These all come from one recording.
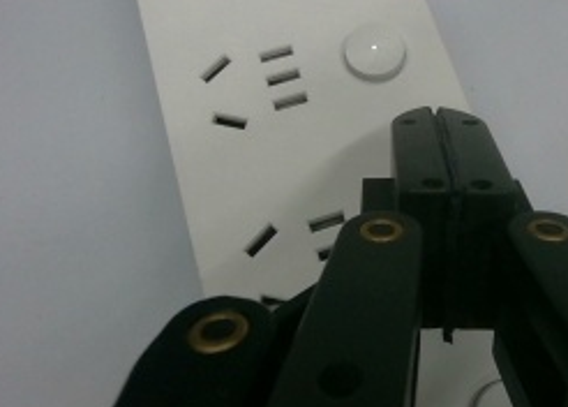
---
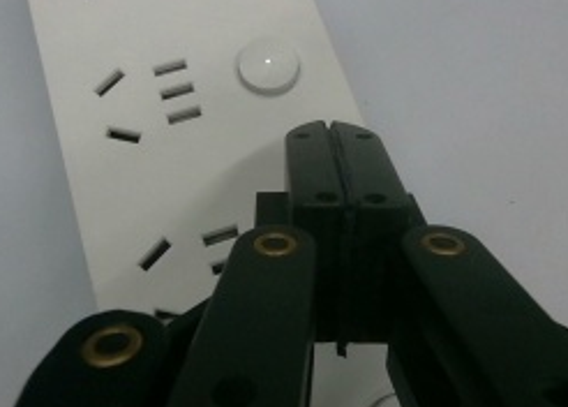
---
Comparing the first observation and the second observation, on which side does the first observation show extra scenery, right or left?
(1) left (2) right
(1) left

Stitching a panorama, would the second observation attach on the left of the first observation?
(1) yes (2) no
(2) no

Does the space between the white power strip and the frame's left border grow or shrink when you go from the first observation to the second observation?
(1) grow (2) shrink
(2) shrink

